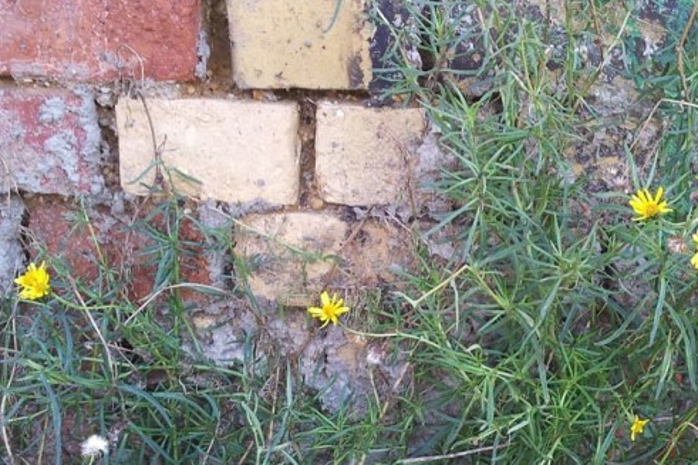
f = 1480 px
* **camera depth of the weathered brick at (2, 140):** 35.1 inches
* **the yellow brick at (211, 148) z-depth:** 35.1 inches
